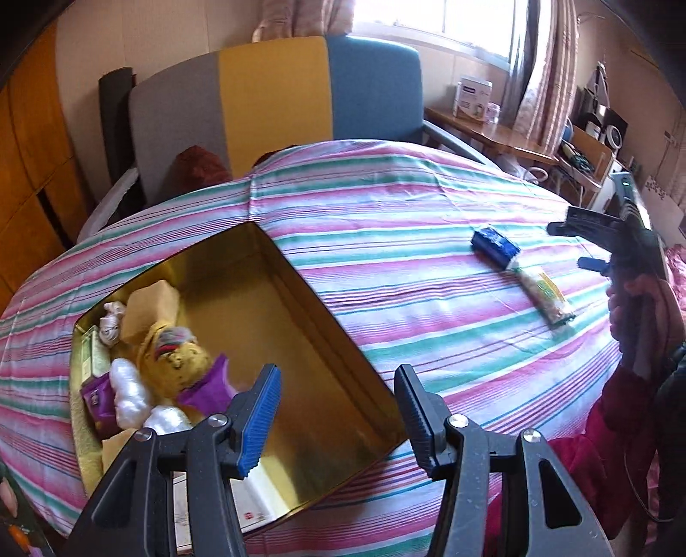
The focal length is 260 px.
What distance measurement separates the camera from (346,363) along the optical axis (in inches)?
8.96

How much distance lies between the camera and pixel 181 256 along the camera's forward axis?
264mm

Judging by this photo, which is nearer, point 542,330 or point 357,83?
point 542,330

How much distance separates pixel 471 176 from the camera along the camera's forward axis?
19.43 inches

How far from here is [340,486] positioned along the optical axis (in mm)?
160

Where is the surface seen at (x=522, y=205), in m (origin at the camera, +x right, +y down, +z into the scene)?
(0.417, -0.211, 0.462)

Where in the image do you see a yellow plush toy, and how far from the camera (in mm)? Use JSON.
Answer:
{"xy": [176, 355], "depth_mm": 176}

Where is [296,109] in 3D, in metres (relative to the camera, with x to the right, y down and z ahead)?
(-0.139, -0.650, 0.728)

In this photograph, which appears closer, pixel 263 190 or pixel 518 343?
pixel 518 343

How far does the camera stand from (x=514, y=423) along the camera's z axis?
0.634 ft

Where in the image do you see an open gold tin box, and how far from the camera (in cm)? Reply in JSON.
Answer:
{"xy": [299, 325], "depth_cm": 26.2}

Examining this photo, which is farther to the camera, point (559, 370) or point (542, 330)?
point (542, 330)

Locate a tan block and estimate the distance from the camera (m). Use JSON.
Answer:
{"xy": [148, 310], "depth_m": 0.220}

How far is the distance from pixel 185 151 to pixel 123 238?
0.552 meters

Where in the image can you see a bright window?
[433, 16]

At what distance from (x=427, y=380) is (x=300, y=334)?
0.427 ft

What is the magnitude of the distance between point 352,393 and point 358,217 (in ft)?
0.868

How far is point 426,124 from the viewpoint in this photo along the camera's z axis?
2.773 ft

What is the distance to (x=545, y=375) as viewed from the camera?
22.3cm

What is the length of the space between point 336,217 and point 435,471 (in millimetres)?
366

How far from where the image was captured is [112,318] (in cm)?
21.9
